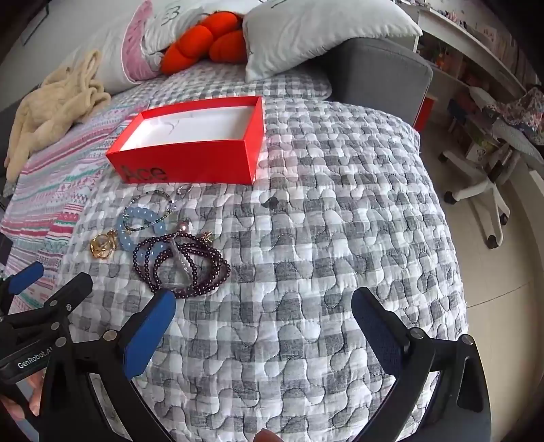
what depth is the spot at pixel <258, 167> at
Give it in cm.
The spot at pixel <258, 167> sits about 22 centimeters away.
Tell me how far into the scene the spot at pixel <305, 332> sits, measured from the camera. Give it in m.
Somewhere near 0.14 meters.
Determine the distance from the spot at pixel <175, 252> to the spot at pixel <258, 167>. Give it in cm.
They're about 12 centimeters apart.
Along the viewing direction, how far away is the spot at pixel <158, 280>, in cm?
Close to 16 centimeters.
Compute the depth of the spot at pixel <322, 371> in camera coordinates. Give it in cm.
The spot at pixel <322, 371> sits about 12 centimeters away.
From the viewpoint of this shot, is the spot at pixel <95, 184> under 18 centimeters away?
Nope.
